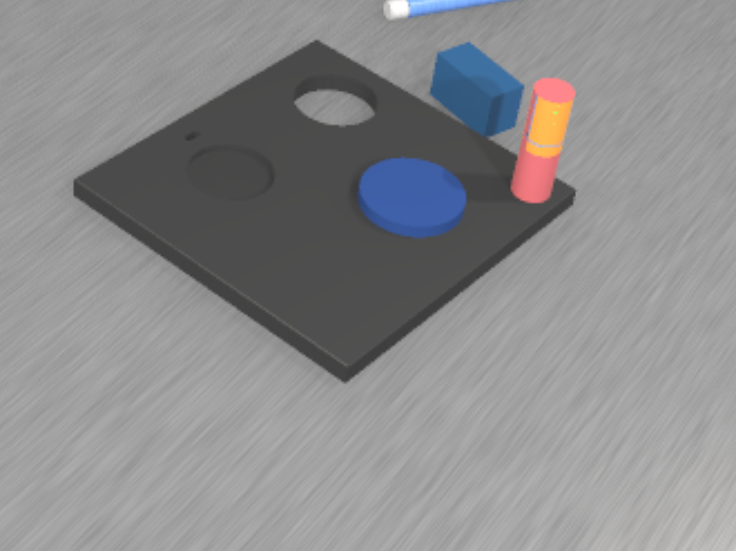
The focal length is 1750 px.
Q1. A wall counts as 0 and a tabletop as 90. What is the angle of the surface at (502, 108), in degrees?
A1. Approximately 1°

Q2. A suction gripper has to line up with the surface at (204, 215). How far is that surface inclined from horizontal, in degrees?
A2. Approximately 0°

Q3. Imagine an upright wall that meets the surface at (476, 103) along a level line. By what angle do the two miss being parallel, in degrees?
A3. Approximately 1°

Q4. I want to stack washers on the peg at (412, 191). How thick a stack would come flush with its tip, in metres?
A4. Approximately 0.007 m

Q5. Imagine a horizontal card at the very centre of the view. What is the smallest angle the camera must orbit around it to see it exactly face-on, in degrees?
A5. Approximately 48°

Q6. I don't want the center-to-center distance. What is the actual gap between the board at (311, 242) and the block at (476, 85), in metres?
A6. Approximately 0.010 m

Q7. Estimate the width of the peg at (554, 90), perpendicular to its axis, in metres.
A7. Approximately 0.021 m

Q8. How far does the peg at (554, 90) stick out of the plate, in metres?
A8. Approximately 0.064 m

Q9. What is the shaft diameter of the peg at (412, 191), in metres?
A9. Approximately 0.054 m

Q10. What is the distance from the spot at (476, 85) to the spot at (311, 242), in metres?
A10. Approximately 0.149 m

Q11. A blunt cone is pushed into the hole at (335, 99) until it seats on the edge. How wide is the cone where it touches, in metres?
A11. Approximately 0.047 m

